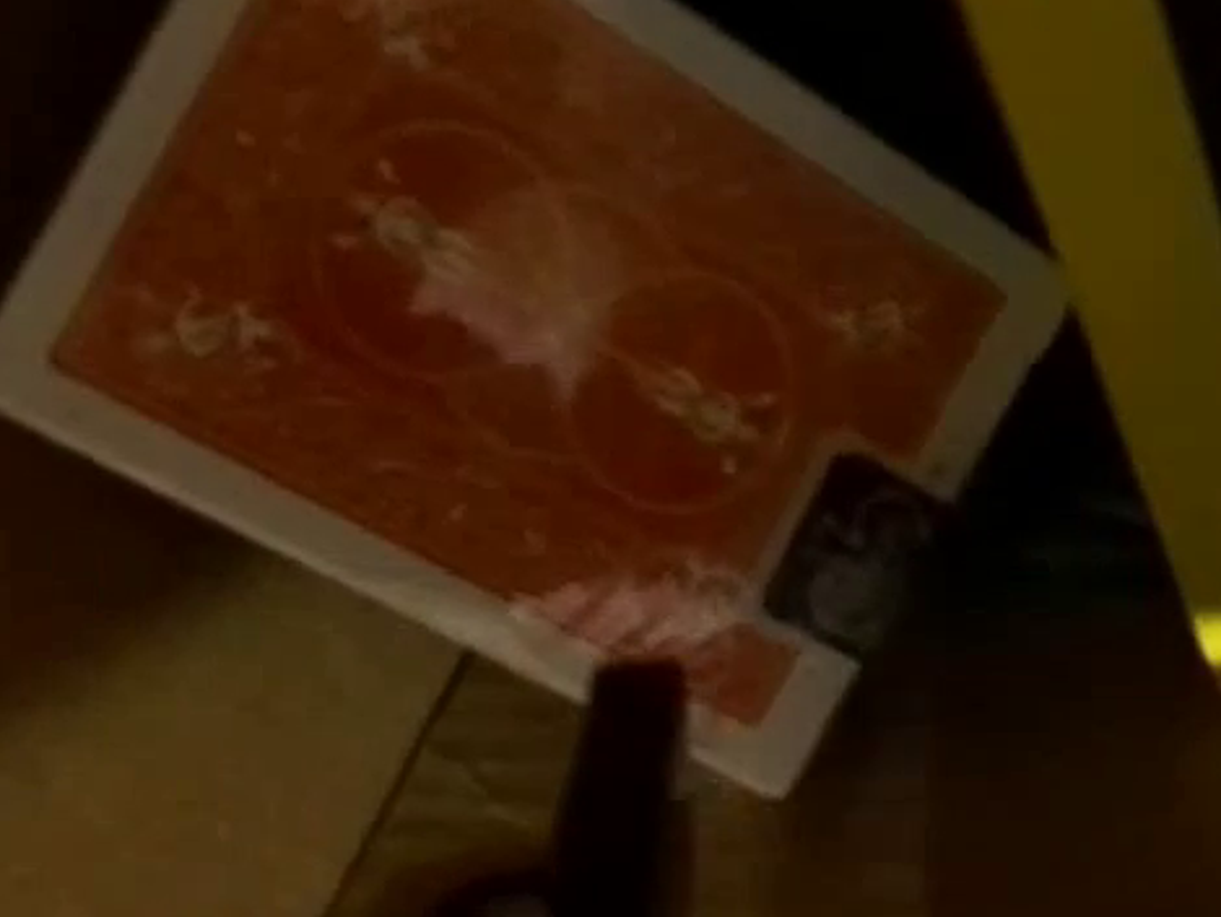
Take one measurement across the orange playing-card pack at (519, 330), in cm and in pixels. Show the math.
True span ~ 6.5 cm
Endpoints: (369, 595), (697, 19)
Span in the image = sqrt((697 - 369)**2 + (595 - 19)**2) = 663 px
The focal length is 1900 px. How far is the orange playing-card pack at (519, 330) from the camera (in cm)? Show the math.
Depth = focal length * true span / span in the image = 1900 * 6.5 / 663 = 18.6 cm
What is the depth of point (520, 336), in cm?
18.7
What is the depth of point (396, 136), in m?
0.18
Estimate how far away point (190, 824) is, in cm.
21.1
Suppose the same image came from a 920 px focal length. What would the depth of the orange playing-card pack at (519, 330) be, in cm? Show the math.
Depth = focal length * true span / span in the image = 920 * 6.5 / 663 = 9.0 cm
